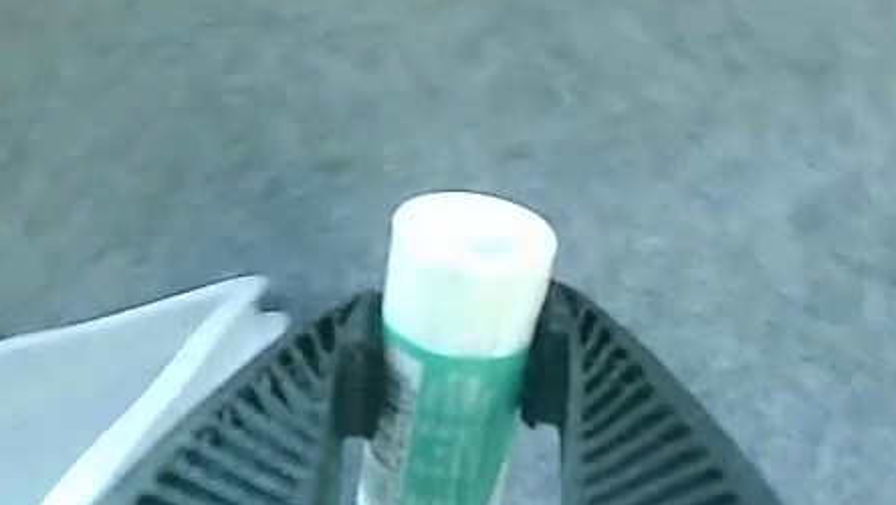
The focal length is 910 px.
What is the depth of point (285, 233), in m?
0.309
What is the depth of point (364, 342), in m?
0.114
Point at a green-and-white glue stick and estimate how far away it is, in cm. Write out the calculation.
Pixel: (469, 271)
Endpoints: (383, 405), (515, 422)
Size in the image = √((515 - 383)² + (422 - 405)²) = 133 px
Real size ≈ 1.7 cm
Depth = focal length × real size / size in the image = 910 × 1.7 / 133 = 11.6 cm
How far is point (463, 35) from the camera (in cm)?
31.0
